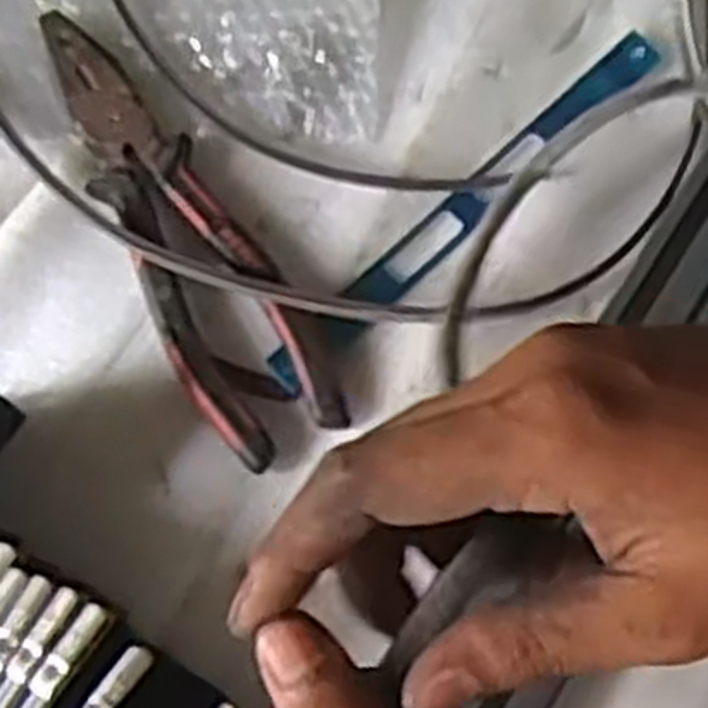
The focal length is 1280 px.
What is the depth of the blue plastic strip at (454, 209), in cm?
52.8
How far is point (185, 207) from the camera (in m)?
0.513
